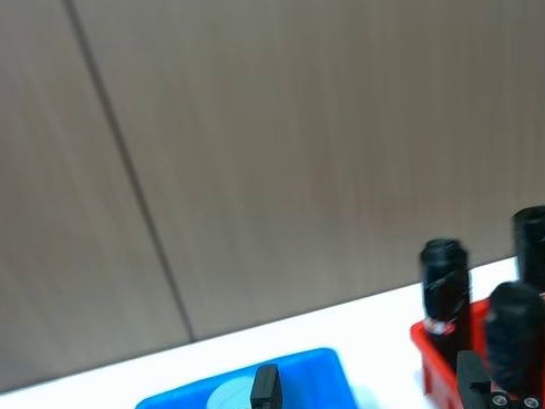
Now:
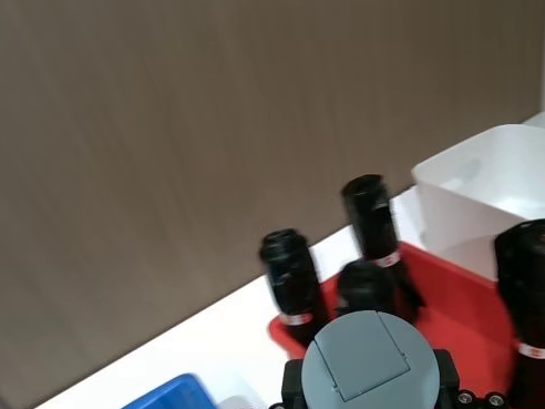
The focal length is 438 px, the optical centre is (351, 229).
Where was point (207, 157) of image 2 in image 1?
[391, 162]
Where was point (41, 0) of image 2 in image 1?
[295, 14]
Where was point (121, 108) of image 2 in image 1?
[331, 107]
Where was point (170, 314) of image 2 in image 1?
[325, 295]
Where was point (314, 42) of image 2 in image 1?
[516, 69]
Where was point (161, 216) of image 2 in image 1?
[339, 206]
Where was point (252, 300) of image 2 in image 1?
[399, 304]
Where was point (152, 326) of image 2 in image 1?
[308, 301]
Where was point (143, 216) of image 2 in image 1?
[325, 203]
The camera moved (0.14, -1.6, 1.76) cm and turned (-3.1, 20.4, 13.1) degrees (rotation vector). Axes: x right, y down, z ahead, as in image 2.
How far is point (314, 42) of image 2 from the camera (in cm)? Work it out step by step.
In image 1: (516, 69)
Lens distortion: small
With the camera's turn undone = (516, 69) rotated by (3.1, -20.4, -13.1) degrees = (315, 36)
Shift in y = 36 − 42 = -6 px, too small to triangulate
Estimated depth ≈ 53.4 cm
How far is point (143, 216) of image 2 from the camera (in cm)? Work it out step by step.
In image 1: (325, 203)
Lens distortion: small
With the camera's turn undone = (325, 203) rotated by (3.1, -20.4, -13.1) degrees = (150, 202)
Shift in y = 202 − 216 = -14 px
Pixels from centre = 202 − 229 = -27 px
Depth = (focal length × move down − pixels from centre × move ahead) / shift = (438 × (-1.6) − (-27) × 1.76) / (-14) = (-700.8 − (-47.52)) / (-14) = -653.28 / (-14) = 46.7 cm
